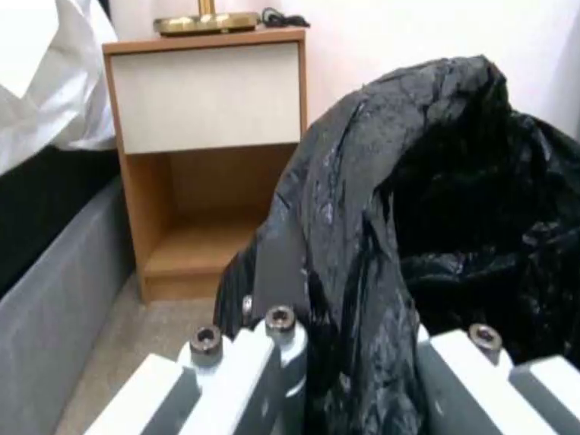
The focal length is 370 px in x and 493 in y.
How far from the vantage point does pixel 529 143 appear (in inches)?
7.40

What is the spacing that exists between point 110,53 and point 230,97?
0.778ft

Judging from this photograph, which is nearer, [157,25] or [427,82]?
[427,82]

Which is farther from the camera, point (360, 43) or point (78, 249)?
point (360, 43)

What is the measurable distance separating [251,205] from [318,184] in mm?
998

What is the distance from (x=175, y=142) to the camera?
764 millimetres

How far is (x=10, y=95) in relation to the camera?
463mm

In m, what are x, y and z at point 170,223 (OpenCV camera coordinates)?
(-0.336, 0.014, 1.040)

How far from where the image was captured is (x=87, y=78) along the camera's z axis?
1.998 ft

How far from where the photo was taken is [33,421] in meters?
0.545

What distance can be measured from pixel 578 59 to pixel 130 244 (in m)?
1.299

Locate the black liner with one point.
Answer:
(345, 325)

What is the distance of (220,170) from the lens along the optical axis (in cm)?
110.1

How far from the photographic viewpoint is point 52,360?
1.975 feet

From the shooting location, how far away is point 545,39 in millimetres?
1053

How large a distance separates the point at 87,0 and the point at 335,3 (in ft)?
2.025

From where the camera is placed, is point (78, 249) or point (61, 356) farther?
point (78, 249)

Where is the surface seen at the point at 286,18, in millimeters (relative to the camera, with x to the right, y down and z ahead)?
(-8, -378, 954)
